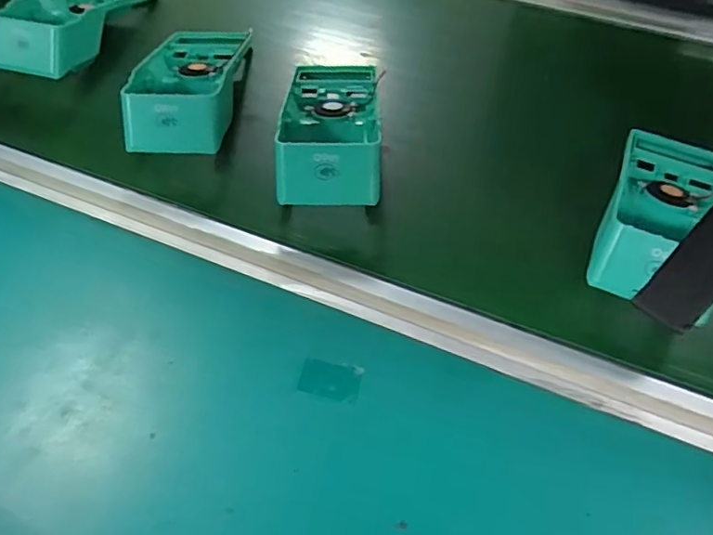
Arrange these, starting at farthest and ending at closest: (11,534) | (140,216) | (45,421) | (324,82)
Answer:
(324,82), (140,216), (45,421), (11,534)

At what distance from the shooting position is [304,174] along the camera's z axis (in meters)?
0.41

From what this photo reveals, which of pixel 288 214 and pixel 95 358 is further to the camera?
pixel 288 214

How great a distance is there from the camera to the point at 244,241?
1.390 ft

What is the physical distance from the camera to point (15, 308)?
1.264ft

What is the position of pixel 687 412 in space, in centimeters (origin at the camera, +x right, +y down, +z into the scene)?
(20.5, 9.0, 34.7)

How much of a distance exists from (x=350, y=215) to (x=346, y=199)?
1.01 inches

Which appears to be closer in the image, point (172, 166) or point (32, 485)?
point (32, 485)

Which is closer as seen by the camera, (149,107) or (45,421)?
(45,421)

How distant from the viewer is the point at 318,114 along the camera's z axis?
47.4cm

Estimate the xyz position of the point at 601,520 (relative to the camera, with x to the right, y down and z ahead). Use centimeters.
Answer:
(13.5, 14.0, 31.0)

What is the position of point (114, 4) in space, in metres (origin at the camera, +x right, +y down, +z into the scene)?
(-0.248, -0.270, 0.564)

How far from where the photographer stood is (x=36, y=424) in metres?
0.34

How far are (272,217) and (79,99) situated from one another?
0.24 meters

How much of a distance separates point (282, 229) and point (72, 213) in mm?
167

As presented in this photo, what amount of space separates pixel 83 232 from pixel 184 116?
0.396 ft

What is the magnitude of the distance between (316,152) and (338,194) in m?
0.04

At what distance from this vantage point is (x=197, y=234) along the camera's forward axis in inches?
16.87

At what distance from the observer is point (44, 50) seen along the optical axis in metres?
0.51

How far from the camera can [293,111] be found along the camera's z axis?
1.540ft

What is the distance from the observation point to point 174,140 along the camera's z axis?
448mm

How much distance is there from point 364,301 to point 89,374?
188 millimetres

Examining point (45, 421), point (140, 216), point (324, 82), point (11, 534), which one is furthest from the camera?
point (324, 82)
